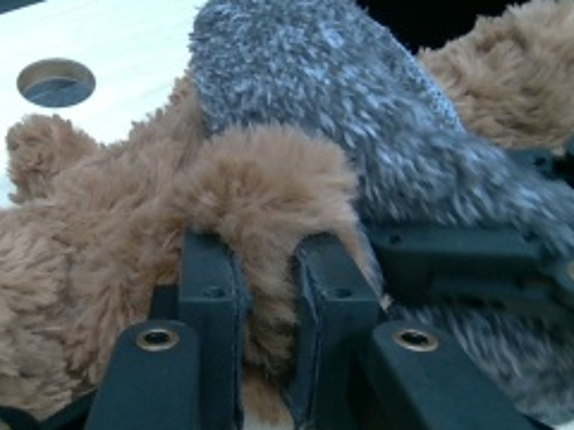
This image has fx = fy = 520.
What's the camera's distance to the surface at (216, 309) in centimeters? Leave out the unit.
Answer: 7.7
Tell me if the surface at (548, 15) is nearer to the camera than 30 cm. Yes or no?
Answer: yes
does the surface at (340, 364) sit further than 10 cm away from the lens
Yes or no?
Answer: no
